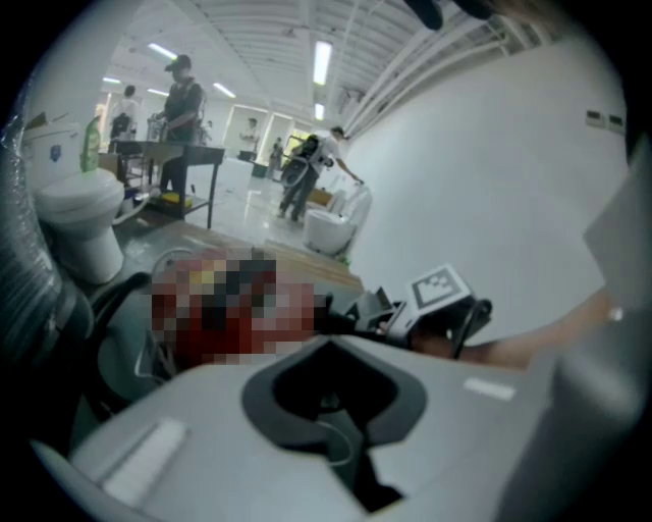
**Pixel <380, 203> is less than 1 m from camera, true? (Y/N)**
N

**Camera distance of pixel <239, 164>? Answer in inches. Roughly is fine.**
About 110 in

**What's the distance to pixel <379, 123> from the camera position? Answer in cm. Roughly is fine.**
About 231 cm

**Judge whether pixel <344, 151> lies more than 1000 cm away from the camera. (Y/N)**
N

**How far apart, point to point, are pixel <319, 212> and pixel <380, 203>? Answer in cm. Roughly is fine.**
About 80 cm

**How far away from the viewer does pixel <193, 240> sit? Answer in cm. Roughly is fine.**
About 79 cm

